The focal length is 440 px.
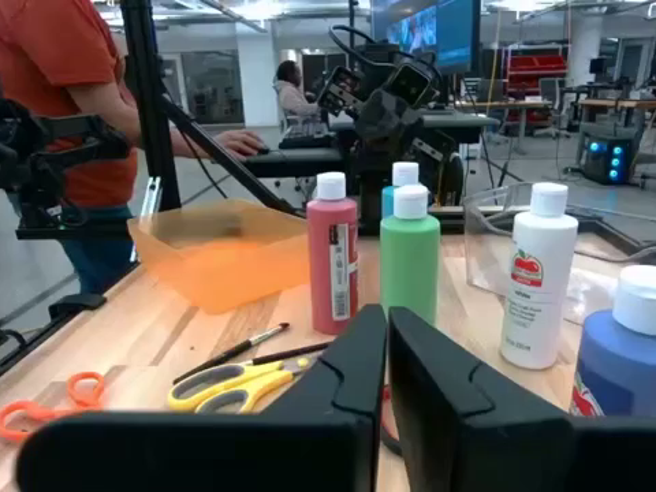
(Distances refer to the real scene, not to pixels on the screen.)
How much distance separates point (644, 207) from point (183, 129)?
3.83 metres

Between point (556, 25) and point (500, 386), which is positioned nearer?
point (500, 386)

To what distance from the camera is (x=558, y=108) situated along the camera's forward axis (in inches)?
185.15

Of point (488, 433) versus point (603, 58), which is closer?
point (488, 433)

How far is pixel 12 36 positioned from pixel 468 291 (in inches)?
35.56

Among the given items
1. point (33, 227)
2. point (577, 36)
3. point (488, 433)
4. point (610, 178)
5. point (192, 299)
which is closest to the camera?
point (488, 433)

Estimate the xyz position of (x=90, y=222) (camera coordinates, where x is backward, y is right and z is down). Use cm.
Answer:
(-83.7, -43.7, -4.4)

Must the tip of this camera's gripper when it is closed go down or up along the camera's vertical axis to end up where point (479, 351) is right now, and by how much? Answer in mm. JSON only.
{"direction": "down", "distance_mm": 83}

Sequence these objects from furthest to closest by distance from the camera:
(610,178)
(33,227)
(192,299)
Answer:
(610,178) → (33,227) → (192,299)

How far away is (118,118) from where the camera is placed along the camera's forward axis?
860 millimetres

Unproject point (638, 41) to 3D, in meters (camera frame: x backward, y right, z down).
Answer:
(-4.367, 3.167, -2.081)

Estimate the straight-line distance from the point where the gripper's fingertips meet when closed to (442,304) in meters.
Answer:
0.43

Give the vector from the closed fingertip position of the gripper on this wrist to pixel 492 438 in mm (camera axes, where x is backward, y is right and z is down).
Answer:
(60, 3, 2)

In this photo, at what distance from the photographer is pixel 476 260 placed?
544 millimetres

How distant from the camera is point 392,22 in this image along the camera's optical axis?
1356 millimetres

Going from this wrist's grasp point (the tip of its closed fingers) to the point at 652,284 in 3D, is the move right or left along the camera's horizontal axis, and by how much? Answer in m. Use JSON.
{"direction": "right", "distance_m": 0.125}

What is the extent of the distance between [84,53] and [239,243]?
0.48 meters

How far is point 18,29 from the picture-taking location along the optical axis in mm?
812

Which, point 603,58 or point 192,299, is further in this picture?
point 603,58

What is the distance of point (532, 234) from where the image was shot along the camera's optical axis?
352 millimetres

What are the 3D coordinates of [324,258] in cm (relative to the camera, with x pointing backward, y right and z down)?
(-43.6, -0.3, 1.3)

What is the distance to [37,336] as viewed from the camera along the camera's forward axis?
1.601ft

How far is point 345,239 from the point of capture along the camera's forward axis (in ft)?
1.41

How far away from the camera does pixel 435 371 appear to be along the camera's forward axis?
0.07 meters

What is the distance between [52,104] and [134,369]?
0.70m

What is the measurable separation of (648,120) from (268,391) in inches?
207.34
